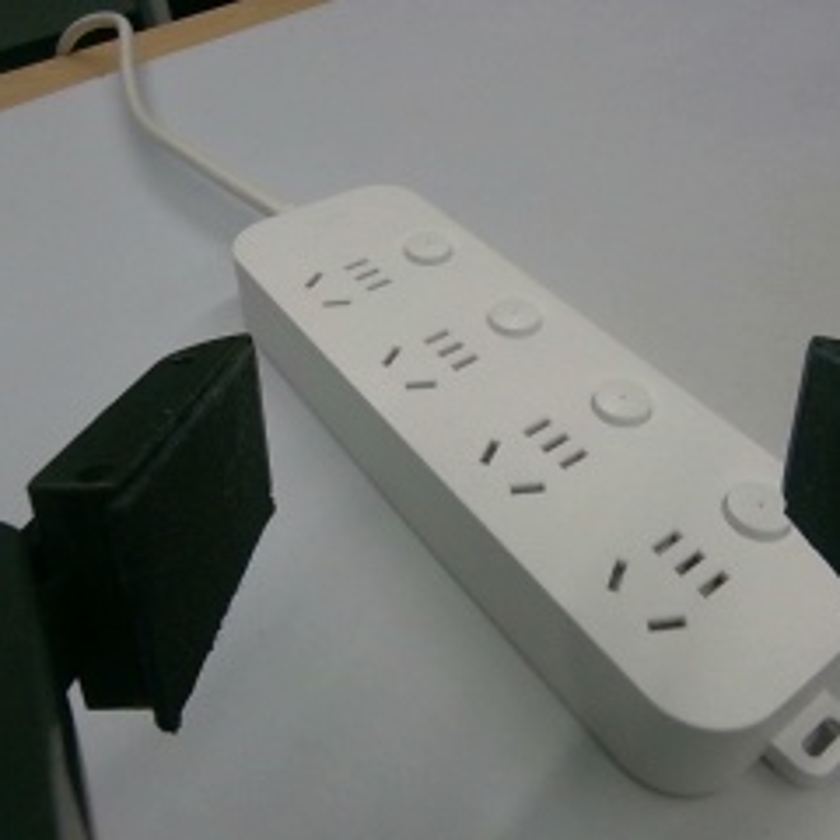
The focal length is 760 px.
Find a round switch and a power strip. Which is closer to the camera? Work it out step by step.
Round switch: pixel (516, 316), depth: about 21.3 cm
Power strip: pixel (582, 491), depth: about 17.1 cm
Depths: 17.1 < 21.3
Answer: power strip
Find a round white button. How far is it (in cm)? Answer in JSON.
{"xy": [757, 516], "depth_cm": 16.7}
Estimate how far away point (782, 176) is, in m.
0.341
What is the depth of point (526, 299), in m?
0.221
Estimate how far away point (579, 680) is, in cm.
15.7
